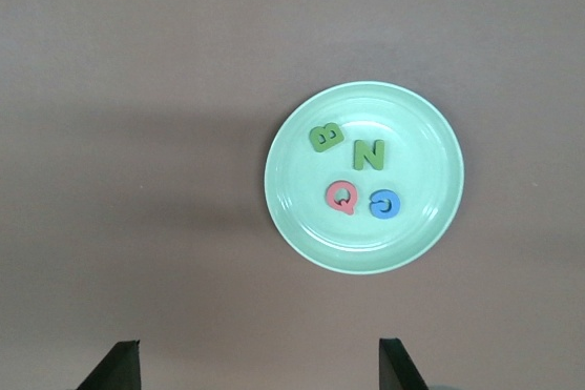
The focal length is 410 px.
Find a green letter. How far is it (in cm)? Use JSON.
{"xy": [361, 151], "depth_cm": 41.1}
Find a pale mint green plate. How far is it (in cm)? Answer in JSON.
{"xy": [403, 193], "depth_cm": 42.3}
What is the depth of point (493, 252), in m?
0.44
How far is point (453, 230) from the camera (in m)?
0.44
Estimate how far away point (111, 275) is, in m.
0.47
